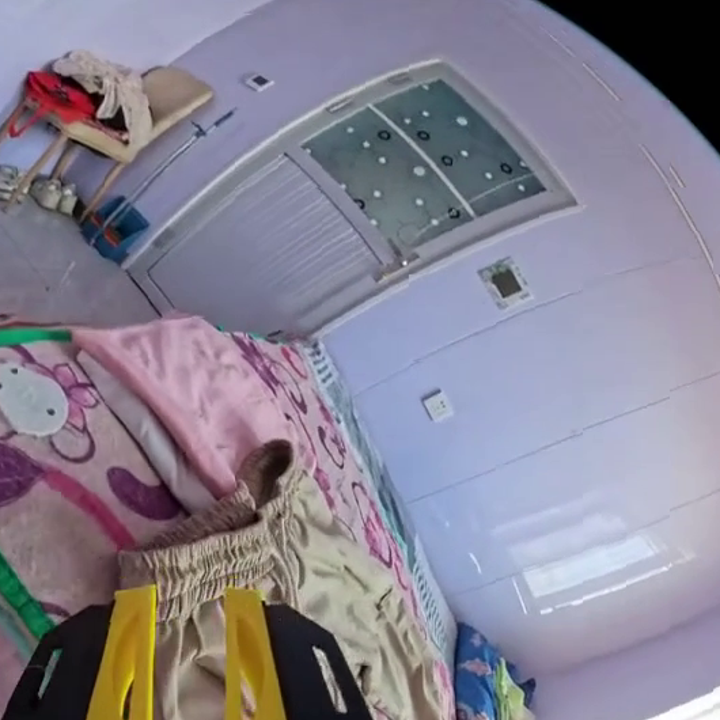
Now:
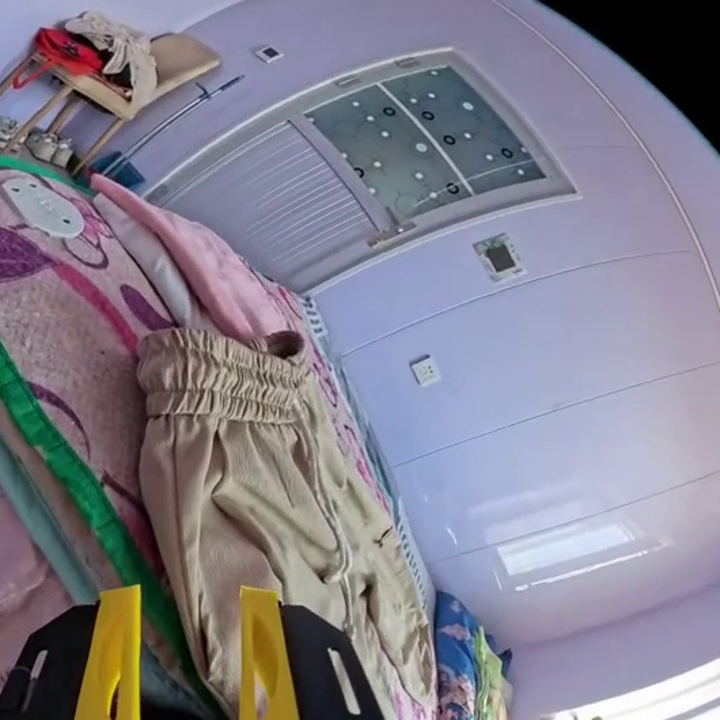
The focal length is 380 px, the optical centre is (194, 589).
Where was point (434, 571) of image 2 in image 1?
[454, 603]
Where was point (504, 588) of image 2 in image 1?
[529, 612]
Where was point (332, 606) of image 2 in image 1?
hidden
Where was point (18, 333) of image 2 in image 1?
[24, 557]
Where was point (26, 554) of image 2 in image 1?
hidden
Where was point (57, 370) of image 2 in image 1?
[60, 586]
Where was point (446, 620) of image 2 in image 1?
[466, 654]
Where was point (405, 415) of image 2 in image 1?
[419, 451]
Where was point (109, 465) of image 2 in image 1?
hidden
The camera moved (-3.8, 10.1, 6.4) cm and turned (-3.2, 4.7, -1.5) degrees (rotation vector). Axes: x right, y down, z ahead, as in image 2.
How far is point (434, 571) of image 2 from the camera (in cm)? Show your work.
Match in image 1: (454, 603)
Lens distortion: too large to triangulate
Depth by eye: about 171.6 cm
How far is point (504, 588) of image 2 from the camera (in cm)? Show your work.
Match in image 1: (529, 612)
Lens distortion: too large to triangulate
Depth by eye: about 157.9 cm
